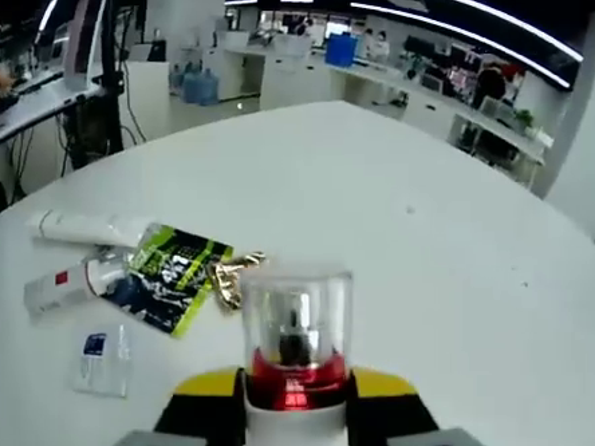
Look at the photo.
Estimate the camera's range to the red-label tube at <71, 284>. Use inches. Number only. 7.5
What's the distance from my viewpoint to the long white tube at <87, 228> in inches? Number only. 10.2
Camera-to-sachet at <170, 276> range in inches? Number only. 9.9
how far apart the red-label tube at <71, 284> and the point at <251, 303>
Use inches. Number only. 8.5
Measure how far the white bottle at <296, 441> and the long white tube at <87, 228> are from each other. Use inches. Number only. 12.3
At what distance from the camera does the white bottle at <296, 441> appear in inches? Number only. 2.9
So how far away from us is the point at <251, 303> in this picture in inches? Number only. 3.6
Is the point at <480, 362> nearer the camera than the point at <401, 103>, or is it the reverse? point at <480, 362>
